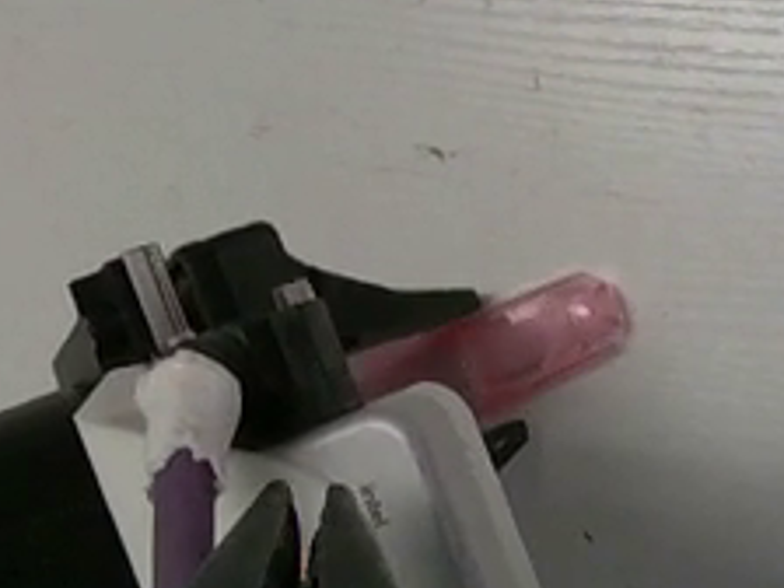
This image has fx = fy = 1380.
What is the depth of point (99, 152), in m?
0.394
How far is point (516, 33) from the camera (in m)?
0.335
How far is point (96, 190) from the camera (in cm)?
39.6
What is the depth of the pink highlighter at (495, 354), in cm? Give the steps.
Actual span ≈ 2.6 cm
Edges: (479, 311), (516, 409)
Span in the image = √((516 − 479)² + (409 − 311)²) = 105 px
Distance from the camera = focal length × actual span / span in the image = 1380 × 2.6 / 105 = 34.2 cm
